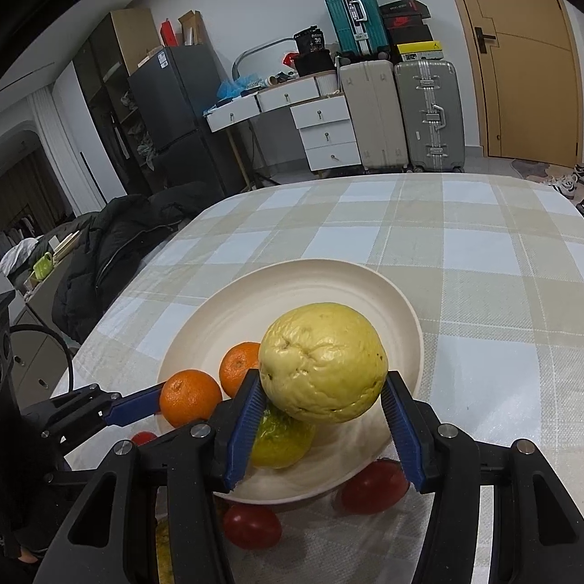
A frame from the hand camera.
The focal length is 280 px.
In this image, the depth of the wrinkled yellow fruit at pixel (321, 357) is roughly 102 millimetres.
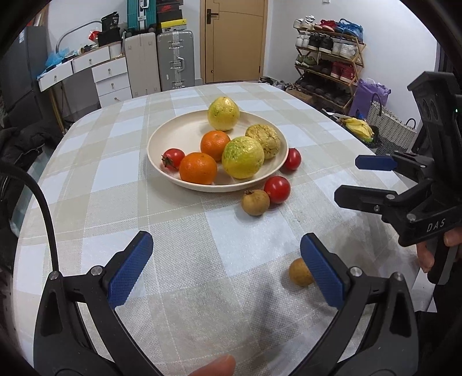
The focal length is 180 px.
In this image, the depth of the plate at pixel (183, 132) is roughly 329 millimetres.
